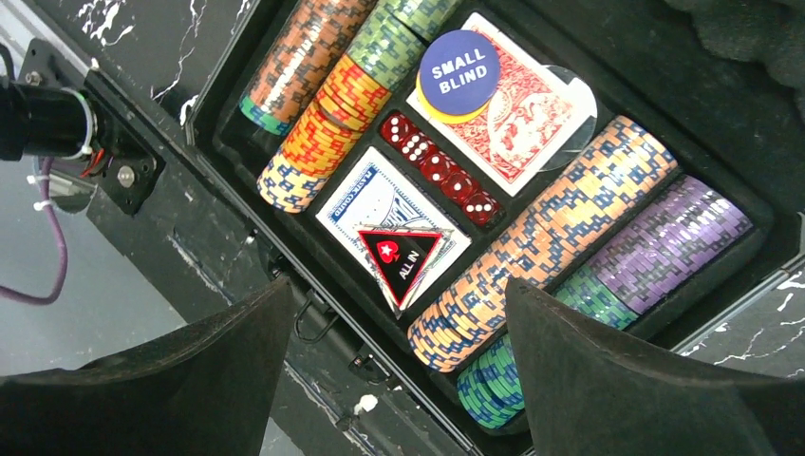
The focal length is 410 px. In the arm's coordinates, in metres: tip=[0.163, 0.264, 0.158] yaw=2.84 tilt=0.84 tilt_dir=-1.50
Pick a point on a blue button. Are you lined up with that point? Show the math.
Blue button: pixel (459, 68)
Going straight down, the gripper lands at: (466, 243)
Offset right in the picture ≈ -0.004 m
Offset up in the picture ≈ 0.103 m
Picture right, in the arm's axes = (cos(yaw), sin(yaw)) = (cos(2.84), sin(2.84)) = (-0.955, 0.297)
Picture up, in the arm's axes = (-sin(yaw), cos(yaw)) = (-0.297, -0.955)
Move = offset right × picture right + offset up × picture up = -0.004 × (-0.955, 0.297) + 0.103 × (-0.297, -0.955) = (-0.027, -0.100) m
Target = tip + move = (0.163, 0.264) + (-0.027, -0.100) = (0.136, 0.164) m
Distance to move = √((-0.027)² + (-0.100)²) = 0.104 m
Lined up (within 0.02 m)? 0.104 ≥ 0.02, so no
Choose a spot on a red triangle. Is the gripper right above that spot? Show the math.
Red triangle: pixel (401, 251)
Going straight down, the gripper lands at: (466, 243)
Offset right in the picture ≈ -0.041 m
Offset up in the picture ≈ -0.006 m
Picture right, in the arm's axes = (cos(yaw), sin(yaw)) = (cos(2.84), sin(2.84)) = (-0.955, 0.297)
Picture up, in the arm's axes = (-sin(yaw), cos(yaw)) = (-0.297, -0.955)
Move = offset right × picture right + offset up × picture up = -0.041 × (-0.955, 0.297) + (-0.006) × (-0.297, -0.955) = (0.041, -0.006) m
Target = tip + move = (0.163, 0.264) + (0.041, -0.006) = (0.204, 0.258) m
Distance to move = √(0.041² + (-0.006)²) = 0.041 m
Lined up (within 0.02 m)? 0.041 ≥ 0.02, so no
